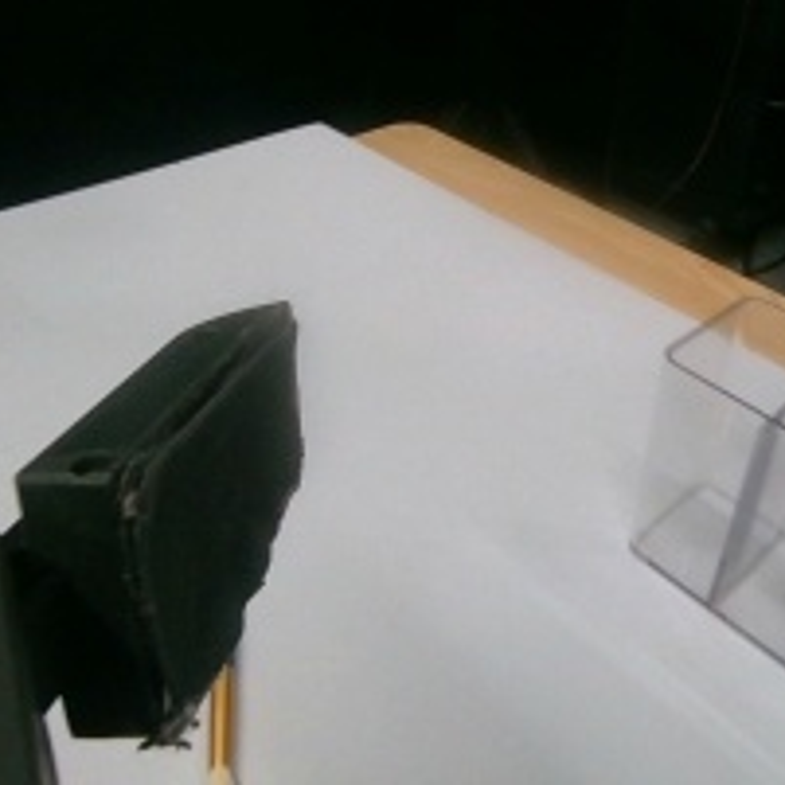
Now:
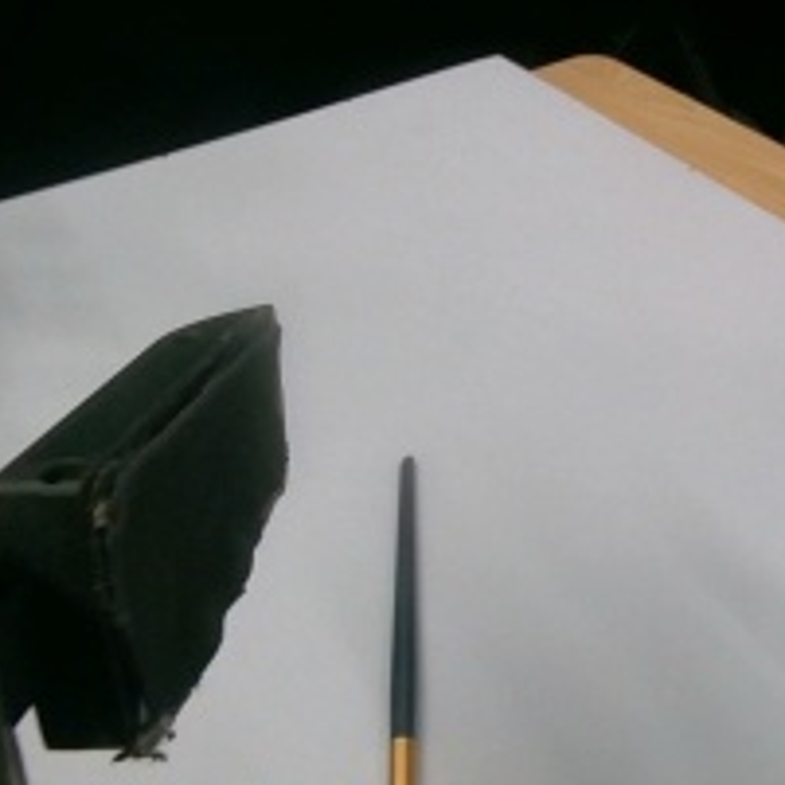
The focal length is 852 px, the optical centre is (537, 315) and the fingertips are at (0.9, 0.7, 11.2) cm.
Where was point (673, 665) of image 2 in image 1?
[464, 599]
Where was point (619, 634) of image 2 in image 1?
[420, 582]
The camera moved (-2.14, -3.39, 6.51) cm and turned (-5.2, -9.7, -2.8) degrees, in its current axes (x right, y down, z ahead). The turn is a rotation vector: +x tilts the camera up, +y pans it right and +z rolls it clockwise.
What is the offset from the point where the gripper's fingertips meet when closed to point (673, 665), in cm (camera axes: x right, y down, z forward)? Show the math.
In image 1: (464, 599)
Lens distortion: small
Without the rotation = (464, 599) rotated by (5.2, 9.7, 2.8) degrees = (597, 515)
Parallax in y = 515 - 665 = -150 px
Pixels from centre = 515 - 315 = 200 px
Depth = (focal length · move down - pixels from centre · move ahead) / parallax = (852 · (-3.39) - 200 · 6.51) / (-150) = (-2888.28 - 1302) / (-150) = -4190.28 / (-150) = 27.9 cm
Right of the camera = (x - centre x) · depth / focal length = (673 - 537) · 27.9 / 852 = 4.5 cm
Down from the camera = (y - centre y) · depth / focal length = (665 - 315) · 27.9 / 852 = 11.5 cm
From the fingertips = (right, down, depth) - fingertips = (4.5, 11.5, 27.9) - (0.9, 0.7, 11.2) = (3.6, 10.8, 16.7) cm
Would closing now pinch that exact spot? no
